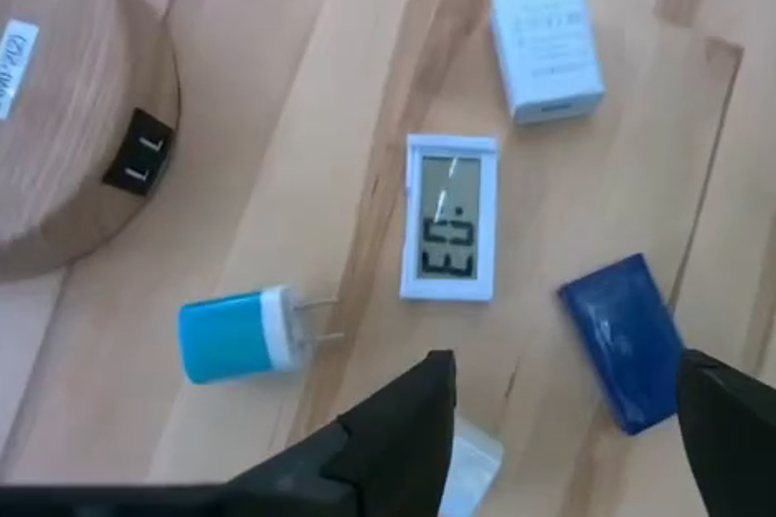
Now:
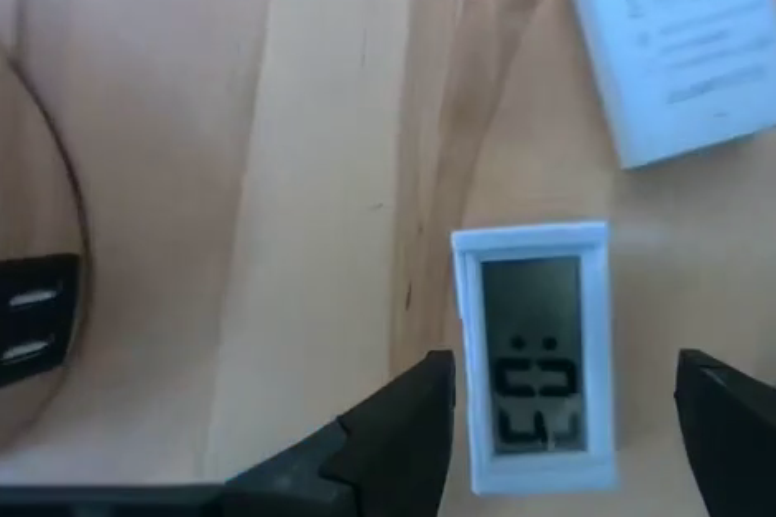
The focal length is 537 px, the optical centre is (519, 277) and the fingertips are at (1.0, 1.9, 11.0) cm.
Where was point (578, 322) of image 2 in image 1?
[477, 200]
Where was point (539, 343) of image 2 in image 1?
[452, 210]
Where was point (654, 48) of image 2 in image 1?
[527, 47]
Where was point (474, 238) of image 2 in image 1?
[421, 139]
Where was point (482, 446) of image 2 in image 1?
[410, 270]
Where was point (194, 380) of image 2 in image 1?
[226, 221]
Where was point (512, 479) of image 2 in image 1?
[427, 291]
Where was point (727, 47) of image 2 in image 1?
[566, 51]
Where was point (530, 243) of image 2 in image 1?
[453, 146]
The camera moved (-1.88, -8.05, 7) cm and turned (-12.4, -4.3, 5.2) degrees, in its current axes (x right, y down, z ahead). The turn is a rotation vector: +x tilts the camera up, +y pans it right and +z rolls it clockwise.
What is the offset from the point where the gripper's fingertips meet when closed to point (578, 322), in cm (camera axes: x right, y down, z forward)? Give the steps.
Same point in image 1: (477, 200)
Lens distortion: small
Corrected for the turn = (477, 200) rotated by (12.4, 4.3, -5.2) degrees = (504, 79)
Disparity in y = 79 - 322 = -243 px
Pixels from centre = 79 - 277 = -198 px
Depth = (focal length · move down - pixels from centre · move ahead) / disparity = (537 · (-8.05) - (-198) · 7) / (-243) = (-4322.85 - (-1386)) / (-243) = -2936.85 / (-243) = 12.1 cm
Right of the camera = (x - centre x) · depth / focal length = (578 - 519) · 12.1 / 537 = 1.3 cm
Down from the camera = (y - centre y) · depth / focal length = (322 - 277) · 12.1 / 537 = 1.0 cm
From the fingertips = (right, down, depth) - fingertips = (1.3, 1.0, 12.1) - (1.0, 1.9, 11.0) = (0.3, -0.9, 1.1) cm
Between the fingers? maybe
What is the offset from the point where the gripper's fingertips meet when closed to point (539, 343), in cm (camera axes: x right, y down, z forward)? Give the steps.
Same point in image 1: (452, 210)
Lens distortion: small
Corrected for the turn = (452, 210) rotated by (12.4, 4.3, -5.2) degrees = (479, 93)
Disparity in y = 93 - 343 = -250 px
Pixels from centre = 93 - 277 = -184 px
Depth = (focal length · move down - pixels from centre · move ahead) / disparity = (537 · (-8.05) - (-184) · 7) / (-250) = (-4322.85 - (-1288)) / (-250) = -3034.85 / (-250) = 12.1 cm
Right of the camera = (x - centre x) · depth / focal length = (539 - 519) · 12.1 / 537 = 0.5 cm
Down from the camera = (y - centre y) · depth / focal length = (343 - 277) · 12.1 / 537 = 1.5 cm
From the fingertips = (right, down, depth) - fingertips = (0.5, 1.5, 12.1) - (1.0, 1.9, 11.0) = (-0.5, -0.4, 1.1) cm
Between the fingers? maybe
